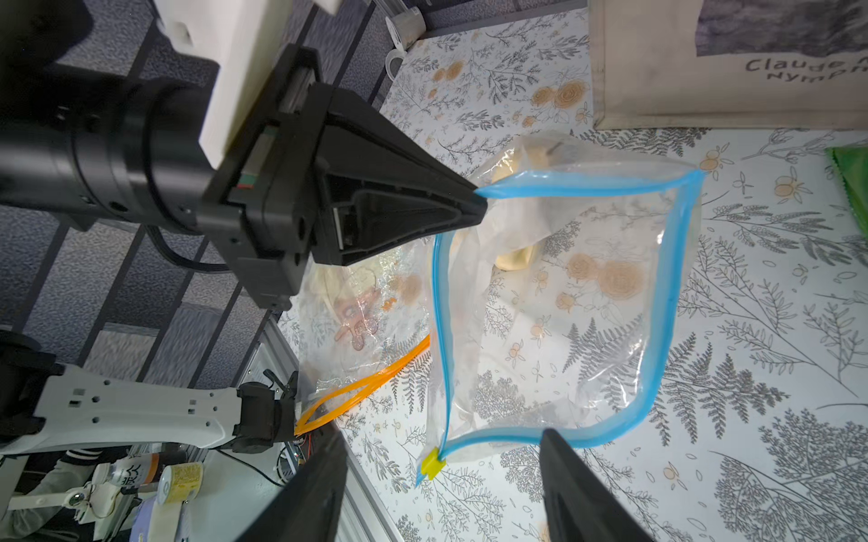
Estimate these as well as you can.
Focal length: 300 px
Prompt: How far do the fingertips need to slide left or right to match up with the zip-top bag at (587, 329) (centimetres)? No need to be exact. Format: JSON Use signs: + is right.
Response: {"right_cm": 15}

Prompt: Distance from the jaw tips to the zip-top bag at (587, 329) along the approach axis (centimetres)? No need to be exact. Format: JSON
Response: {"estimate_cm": 20}

